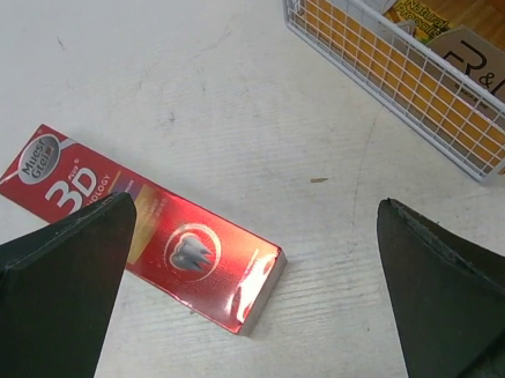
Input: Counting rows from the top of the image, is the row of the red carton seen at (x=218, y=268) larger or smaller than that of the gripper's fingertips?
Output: Larger.
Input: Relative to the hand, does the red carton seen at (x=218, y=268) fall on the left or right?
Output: Left.
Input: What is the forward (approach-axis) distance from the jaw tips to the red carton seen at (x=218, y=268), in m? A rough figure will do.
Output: About 0.04 meters.
